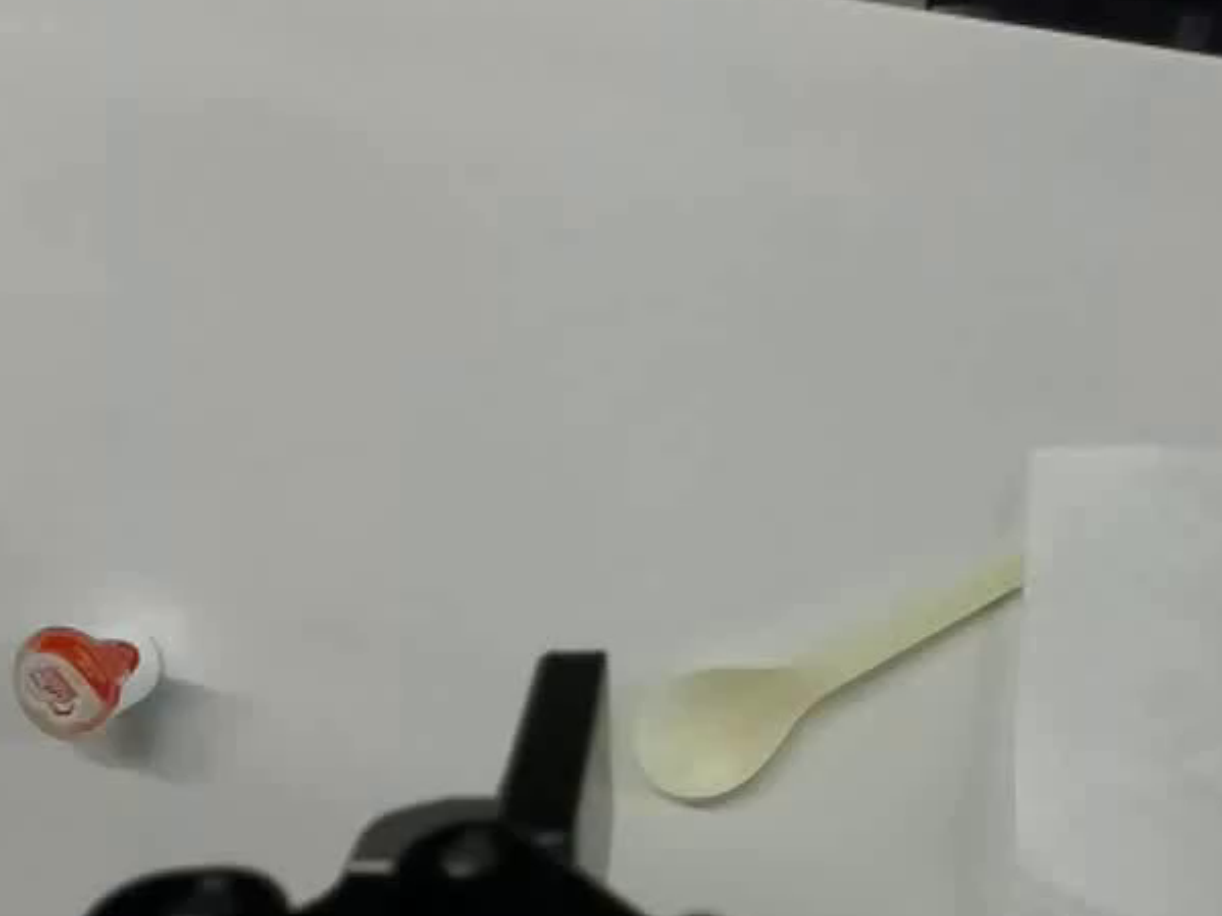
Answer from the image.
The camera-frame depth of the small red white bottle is 18 inches.
